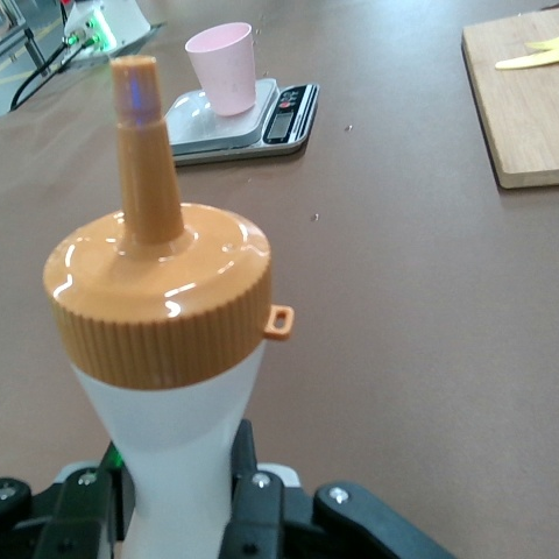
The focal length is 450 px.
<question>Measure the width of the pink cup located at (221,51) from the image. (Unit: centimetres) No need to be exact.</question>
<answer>7 cm</answer>
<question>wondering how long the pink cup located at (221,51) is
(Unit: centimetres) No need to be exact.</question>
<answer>10 cm</answer>
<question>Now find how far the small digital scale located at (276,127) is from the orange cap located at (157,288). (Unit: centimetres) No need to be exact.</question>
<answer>49 cm</answer>
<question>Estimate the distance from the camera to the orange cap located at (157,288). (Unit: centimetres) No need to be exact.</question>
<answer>9 cm</answer>
